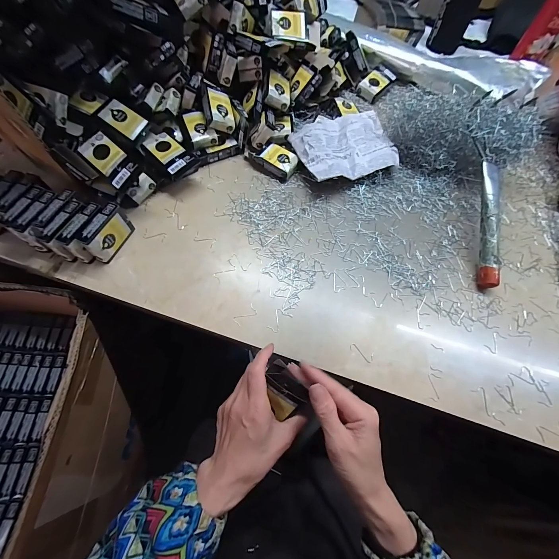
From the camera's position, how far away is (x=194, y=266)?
0.425 meters

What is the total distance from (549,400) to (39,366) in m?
0.810

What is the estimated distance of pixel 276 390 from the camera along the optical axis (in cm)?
30.0

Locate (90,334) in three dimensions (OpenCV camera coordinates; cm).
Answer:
(-30.4, 8.8, 44.2)

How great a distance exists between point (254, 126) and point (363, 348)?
436mm

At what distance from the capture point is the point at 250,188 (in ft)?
1.640

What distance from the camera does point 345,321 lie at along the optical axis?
1.309ft

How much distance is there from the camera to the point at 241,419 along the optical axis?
0.286 meters

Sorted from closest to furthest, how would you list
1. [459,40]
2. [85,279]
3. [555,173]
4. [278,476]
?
[85,279] < [278,476] < [555,173] < [459,40]

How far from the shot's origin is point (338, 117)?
553 millimetres

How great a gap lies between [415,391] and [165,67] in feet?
2.094

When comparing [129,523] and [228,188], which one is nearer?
[129,523]

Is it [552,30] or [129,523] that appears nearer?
[129,523]

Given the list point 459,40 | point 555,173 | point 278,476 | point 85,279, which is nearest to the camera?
point 85,279

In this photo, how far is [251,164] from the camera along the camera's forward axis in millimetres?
520

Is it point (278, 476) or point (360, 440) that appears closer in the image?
point (360, 440)

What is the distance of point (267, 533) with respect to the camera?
1.396 feet

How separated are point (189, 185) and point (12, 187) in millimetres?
248

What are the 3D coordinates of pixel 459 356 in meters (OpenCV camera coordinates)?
(0.251, 0.107, 0.383)

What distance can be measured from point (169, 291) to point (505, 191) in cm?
64.2

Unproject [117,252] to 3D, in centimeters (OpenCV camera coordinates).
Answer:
(-25.1, -4.1, 42.4)

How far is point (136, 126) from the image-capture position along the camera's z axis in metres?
0.470

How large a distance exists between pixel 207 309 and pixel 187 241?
0.406 ft
